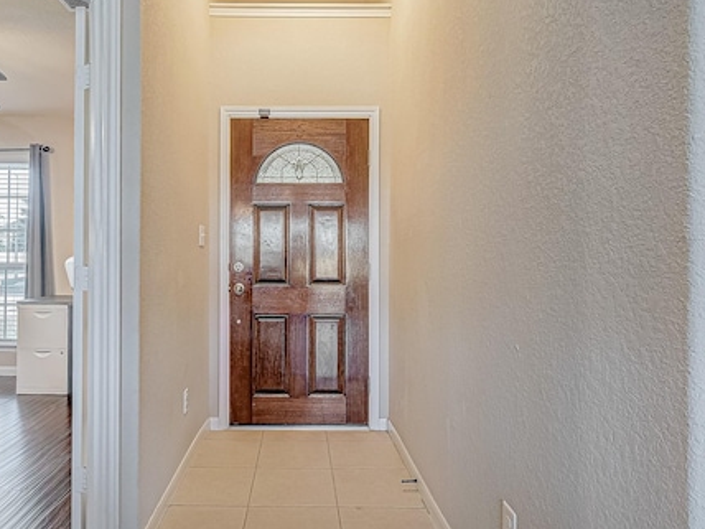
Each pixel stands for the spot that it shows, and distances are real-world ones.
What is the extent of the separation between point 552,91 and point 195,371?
7.63ft

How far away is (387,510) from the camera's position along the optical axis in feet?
7.43

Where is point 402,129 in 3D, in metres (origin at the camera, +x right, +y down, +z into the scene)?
(0.26, -0.74, 2.83)

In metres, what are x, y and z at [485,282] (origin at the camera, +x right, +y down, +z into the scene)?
(0.40, 0.05, 1.64)

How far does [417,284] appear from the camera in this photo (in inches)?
99.3

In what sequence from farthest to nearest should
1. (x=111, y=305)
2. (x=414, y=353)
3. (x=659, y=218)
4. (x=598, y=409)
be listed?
(x=414, y=353)
(x=111, y=305)
(x=598, y=409)
(x=659, y=218)

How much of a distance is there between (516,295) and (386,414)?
2102mm

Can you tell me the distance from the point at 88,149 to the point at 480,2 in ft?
4.50

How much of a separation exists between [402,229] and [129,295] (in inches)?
62.4

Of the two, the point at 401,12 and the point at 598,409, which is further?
the point at 401,12

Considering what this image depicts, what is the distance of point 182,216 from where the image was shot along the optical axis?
8.09ft

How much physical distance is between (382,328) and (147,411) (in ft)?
5.63

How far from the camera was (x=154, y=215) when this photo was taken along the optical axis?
6.43ft

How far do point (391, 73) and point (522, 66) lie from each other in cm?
193

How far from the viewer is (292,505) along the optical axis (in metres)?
2.26

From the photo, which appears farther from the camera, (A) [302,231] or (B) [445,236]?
(A) [302,231]

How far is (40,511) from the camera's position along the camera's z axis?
2126 millimetres

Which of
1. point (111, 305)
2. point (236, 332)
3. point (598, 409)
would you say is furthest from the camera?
point (236, 332)

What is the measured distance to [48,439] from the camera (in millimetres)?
2997

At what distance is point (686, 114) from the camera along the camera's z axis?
0.79 meters

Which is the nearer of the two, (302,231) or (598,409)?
(598,409)

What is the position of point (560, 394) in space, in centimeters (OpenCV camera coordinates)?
(45, 28, 118)

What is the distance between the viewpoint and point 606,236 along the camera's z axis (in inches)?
39.2
